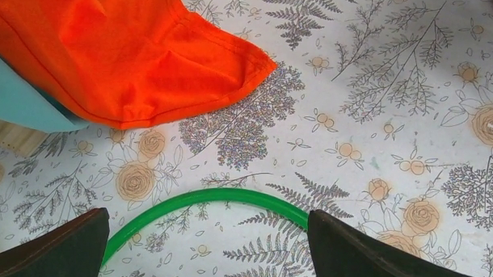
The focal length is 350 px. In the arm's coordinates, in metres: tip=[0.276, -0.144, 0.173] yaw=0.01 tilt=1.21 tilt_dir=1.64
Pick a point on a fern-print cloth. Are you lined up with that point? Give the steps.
Fern-print cloth: pixel (391, 132)
Spot straight below the gripper: (242, 253)
Gap right in the picture ≈ 0.137 m
Gap up in the picture ≈ 0.104 m
Picture right, in the arm's axes = (cos(yaw), sin(yaw)) = (cos(0.01), sin(0.01)) = (1.000, 0.010)
Picture up, in the arm's axes = (-sin(yaw), cos(yaw)) = (-0.010, 1.000)
Move = gap right × picture right + gap up × picture up = 0.137 × (1.000, 0.010) + 0.104 × (-0.010, 1.000) = (0.136, 0.105) m
New position = tip + move = (0.276, -0.144) + (0.136, 0.105) = (0.412, -0.039) m
Length of the move = √(0.136² + 0.105²) = 0.172 m
Lined up (within 0.02 m)? 0.172 ≥ 0.02, so no
